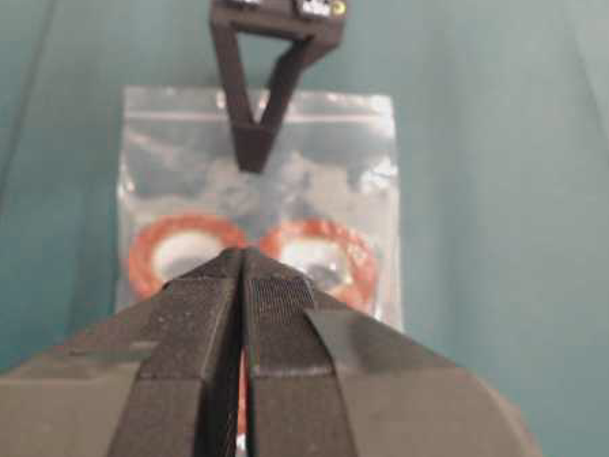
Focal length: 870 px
Find the bag and give the pixel.
256,203

Verify: pixel 295,347 has smaller depth from the camera than pixel 260,200. Reply YES or NO.
YES

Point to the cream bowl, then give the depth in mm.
not in this picture

Estimate depth: pixel 454,15.
536 mm

